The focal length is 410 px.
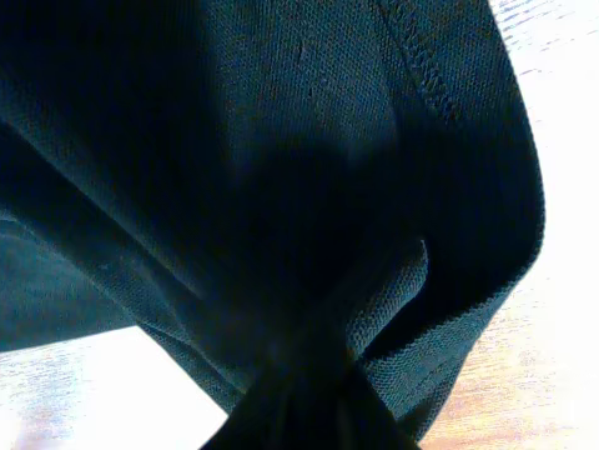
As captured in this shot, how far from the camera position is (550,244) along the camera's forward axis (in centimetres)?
13.0

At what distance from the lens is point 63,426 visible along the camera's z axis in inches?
11.37

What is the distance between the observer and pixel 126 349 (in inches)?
8.25

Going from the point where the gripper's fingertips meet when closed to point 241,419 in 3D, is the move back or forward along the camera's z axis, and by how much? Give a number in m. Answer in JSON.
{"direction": "back", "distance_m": 0.033}

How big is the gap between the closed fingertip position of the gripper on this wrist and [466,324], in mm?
57

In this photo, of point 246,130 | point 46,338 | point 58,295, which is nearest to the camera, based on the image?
point 246,130

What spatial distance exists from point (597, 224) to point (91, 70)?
0.156 metres

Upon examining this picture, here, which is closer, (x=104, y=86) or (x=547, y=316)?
(x=104, y=86)

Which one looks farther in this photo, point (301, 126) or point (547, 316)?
point (547, 316)

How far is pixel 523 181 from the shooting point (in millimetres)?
112

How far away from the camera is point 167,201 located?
0.125m

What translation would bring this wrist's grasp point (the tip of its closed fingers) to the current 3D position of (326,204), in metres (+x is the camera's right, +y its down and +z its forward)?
(0.005, -0.041, 0.027)

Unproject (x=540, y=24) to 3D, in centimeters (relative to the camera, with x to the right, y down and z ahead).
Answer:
(5.6, -4.7, 9.1)

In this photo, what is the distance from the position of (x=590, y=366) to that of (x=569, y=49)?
0.139 metres

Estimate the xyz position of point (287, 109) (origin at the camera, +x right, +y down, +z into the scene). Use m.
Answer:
(-0.003, -0.031, 0.110)

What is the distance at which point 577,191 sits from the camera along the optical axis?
11.7 cm

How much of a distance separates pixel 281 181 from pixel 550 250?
0.303 ft

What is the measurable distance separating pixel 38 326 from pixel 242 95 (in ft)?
0.547

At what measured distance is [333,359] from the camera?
85 mm

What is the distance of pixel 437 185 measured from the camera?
0.114 m

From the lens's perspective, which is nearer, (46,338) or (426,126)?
(426,126)

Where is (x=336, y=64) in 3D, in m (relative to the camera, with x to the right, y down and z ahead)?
(0.009, -0.041, 0.102)

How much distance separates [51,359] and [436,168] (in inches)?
8.99

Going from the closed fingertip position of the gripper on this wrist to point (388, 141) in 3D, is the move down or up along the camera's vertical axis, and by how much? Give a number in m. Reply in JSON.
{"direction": "up", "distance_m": 0.057}

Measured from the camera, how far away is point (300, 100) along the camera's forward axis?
0.355 feet

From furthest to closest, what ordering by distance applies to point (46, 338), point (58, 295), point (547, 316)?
point (46, 338), point (58, 295), point (547, 316)

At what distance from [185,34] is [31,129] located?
0.170 ft
